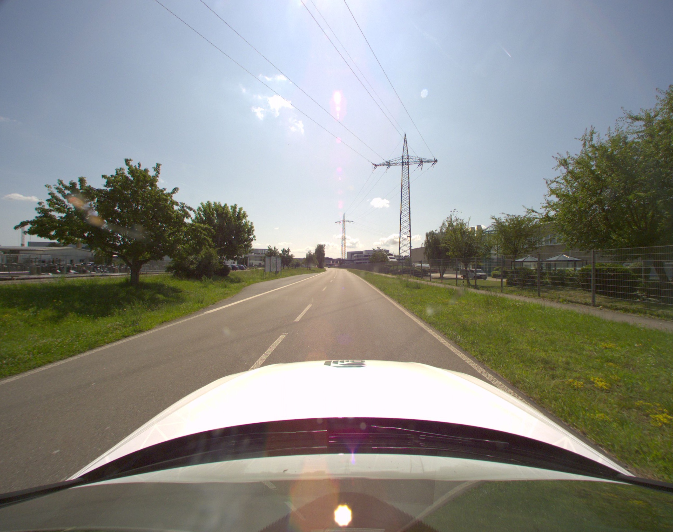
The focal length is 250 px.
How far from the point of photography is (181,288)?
13805 mm

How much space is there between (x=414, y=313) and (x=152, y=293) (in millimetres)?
11321

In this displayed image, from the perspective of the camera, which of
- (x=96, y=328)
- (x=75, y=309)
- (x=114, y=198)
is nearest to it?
(x=96, y=328)

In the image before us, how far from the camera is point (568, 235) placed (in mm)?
11360

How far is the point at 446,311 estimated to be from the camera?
788cm

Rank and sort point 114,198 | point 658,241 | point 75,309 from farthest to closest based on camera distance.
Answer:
1. point 114,198
2. point 658,241
3. point 75,309

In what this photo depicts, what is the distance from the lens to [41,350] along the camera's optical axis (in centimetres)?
436

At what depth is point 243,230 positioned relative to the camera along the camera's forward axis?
2378 centimetres

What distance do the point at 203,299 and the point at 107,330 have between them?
5.11 meters

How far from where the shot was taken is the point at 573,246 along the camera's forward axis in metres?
11.6

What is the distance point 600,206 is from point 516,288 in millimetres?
5536

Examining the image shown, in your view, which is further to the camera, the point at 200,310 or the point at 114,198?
the point at 114,198

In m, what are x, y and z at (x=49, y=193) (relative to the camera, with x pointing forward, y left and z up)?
(9.88, 11.43, 2.75)

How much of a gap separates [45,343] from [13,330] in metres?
2.95

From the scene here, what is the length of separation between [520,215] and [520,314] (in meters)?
9.75

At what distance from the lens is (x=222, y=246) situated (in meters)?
23.5

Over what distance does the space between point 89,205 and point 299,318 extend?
10861 millimetres

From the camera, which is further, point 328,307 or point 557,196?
point 557,196

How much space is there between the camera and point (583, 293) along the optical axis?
10844mm

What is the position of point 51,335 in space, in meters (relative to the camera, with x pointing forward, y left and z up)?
(5.22, 6.00, -1.46)

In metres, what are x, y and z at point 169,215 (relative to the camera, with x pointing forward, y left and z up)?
(10.70, 7.32, 2.07)

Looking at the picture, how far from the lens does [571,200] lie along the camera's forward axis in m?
11.0

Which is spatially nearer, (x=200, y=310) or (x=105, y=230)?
(x=200, y=310)
